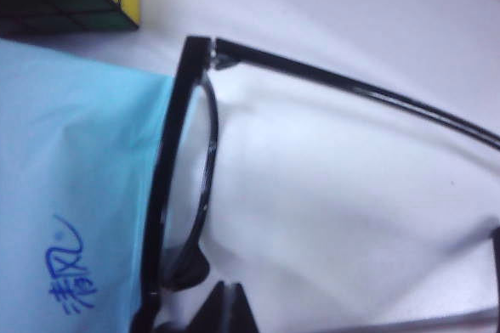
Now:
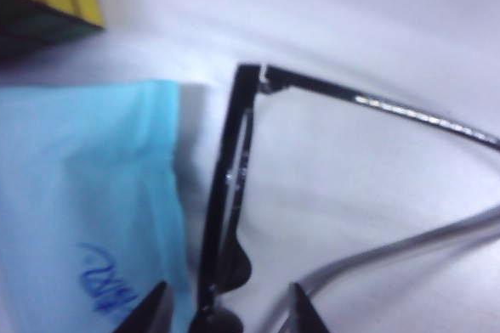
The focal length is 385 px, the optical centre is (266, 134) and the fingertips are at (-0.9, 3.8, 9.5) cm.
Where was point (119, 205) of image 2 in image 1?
[106, 189]
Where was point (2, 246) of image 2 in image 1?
out of view
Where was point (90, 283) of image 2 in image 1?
[53, 261]
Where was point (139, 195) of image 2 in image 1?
[129, 187]
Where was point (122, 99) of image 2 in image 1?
[136, 85]
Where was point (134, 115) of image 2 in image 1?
[145, 106]
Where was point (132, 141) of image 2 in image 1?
[137, 130]
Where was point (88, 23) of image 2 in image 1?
[125, 14]
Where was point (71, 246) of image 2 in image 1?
[44, 215]
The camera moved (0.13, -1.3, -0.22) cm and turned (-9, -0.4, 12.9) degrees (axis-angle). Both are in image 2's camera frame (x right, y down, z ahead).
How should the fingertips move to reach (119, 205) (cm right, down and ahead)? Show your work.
In image 1: (106, 189)
Lens distortion: small
Corrected for the turn = (106, 189) rotated by (9, 0.4, -12.9) degrees = (121, 162)
Parallax in y = 162 - 205 = -43 px
Pixels from centre = 162 - 134 = 28 px
Depth = (focal length * move down - pixels from centre * move ahead) / parallax = (385 * (-1.3) - 28 * (-0.22)) / (-43) = (-500.5 - (-6.16)) / (-43) = -494.34 / (-43) = 11.5 cm
Right of the camera = (x - centre x) * depth / focal length = (119 - 266) * 11.5 / 385 = -4.4 cm
Down from the camera = (y - centre y) * depth / focal length = (205 - 134) * 11.5 / 385 = 2.1 cm
Offset = (right, down, depth) - fingertips = (-4.4, 2.1, 11.5) - (-0.9, 3.8, 9.5) = (-3.5, -1.7, 2.0) cm
Is that point where the fingertips would close? no
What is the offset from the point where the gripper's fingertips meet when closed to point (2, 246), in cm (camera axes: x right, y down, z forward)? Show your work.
In image 1: out of view, so can't triangulate
Depth by eye ~ 11.2 cm
Right of the camera = (x - centre x) * depth / focal length = (2 - 266) * 11.2 / 385 = -7.7 cm
Down from the camera = (y - centre y) * depth / focal length = (246 - 134) * 11.2 / 385 = 3.3 cm
Offset = (right, down, depth) - fingertips = (-7.7, 3.3, 11.2) - (-0.9, 3.8, 9.5) = (-6.8, -0.5, 1.7) cm
Is that point where the fingertips would close? no
